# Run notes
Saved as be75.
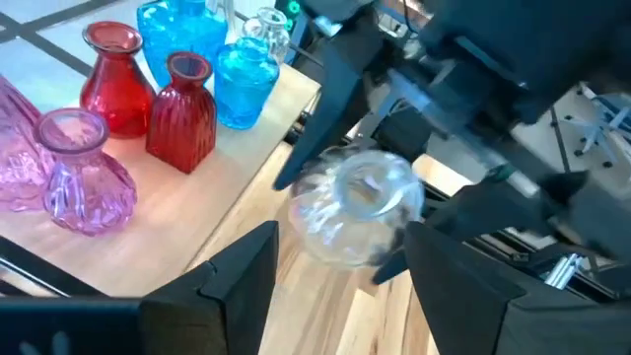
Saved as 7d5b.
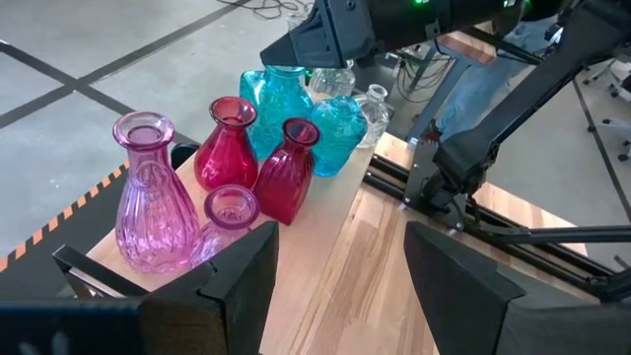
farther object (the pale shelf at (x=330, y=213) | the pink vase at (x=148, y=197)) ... The pale shelf.
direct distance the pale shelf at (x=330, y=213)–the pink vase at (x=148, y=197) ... 20.6 centimeters.
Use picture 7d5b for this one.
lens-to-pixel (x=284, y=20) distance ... 302.4 centimeters.
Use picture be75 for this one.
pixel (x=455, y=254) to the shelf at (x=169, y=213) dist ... 27.9 centimeters.
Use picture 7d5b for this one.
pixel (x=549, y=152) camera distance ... 276.6 centimeters.
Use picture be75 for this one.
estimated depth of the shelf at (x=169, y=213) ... 29.7 centimeters.
